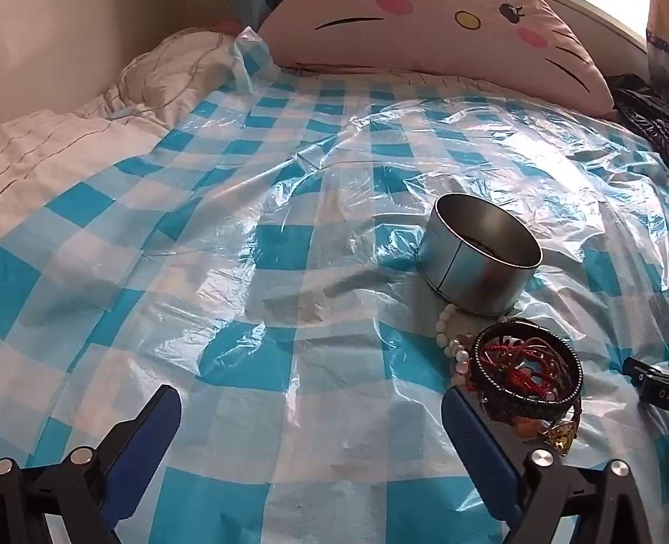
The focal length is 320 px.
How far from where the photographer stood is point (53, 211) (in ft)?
0.607

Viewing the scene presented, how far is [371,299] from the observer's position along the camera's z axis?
9.25 inches

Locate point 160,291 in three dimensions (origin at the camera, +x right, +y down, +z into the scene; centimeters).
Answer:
(-12.2, 1.2, 20.4)

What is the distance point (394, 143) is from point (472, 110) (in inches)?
12.23

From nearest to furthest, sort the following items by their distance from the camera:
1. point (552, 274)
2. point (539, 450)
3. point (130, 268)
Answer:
point (539, 450) → point (130, 268) → point (552, 274)

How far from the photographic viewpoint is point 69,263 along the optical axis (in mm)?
168

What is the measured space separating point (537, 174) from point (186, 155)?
0.493 meters

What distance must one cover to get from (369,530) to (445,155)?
44.0 centimetres

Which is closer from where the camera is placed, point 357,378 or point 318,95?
point 357,378

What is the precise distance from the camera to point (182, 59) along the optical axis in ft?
1.844

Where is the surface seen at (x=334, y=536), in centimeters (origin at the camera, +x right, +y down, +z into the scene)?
(0.3, 11.5, 10.7)

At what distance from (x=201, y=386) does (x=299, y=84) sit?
2.443 feet

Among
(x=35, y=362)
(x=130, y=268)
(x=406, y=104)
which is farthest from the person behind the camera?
(x=406, y=104)

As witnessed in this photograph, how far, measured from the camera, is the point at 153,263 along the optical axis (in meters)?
0.219

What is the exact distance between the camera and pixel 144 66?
549 millimetres

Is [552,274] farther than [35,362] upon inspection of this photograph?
Yes

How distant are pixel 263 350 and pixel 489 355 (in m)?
0.146

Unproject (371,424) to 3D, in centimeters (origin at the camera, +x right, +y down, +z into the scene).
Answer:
(2.0, 7.5, 14.8)

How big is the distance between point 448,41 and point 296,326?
0.866 meters

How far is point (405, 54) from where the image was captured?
0.724 metres

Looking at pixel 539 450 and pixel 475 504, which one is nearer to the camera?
pixel 539 450

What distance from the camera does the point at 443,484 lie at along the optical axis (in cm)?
12.0

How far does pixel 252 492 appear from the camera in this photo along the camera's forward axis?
0.406 ft
